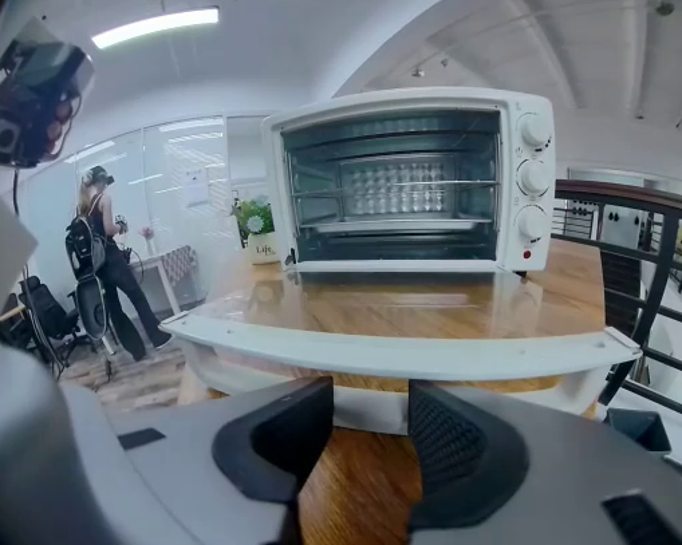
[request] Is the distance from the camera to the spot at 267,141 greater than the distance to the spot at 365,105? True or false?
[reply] true
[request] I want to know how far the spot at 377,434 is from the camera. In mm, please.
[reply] about 112 millimeters
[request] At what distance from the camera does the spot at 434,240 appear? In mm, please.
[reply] about 287 millimeters
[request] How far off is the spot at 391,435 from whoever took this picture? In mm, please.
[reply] about 114 millimeters
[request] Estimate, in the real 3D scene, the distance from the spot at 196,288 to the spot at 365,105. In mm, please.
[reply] about 3253 millimeters
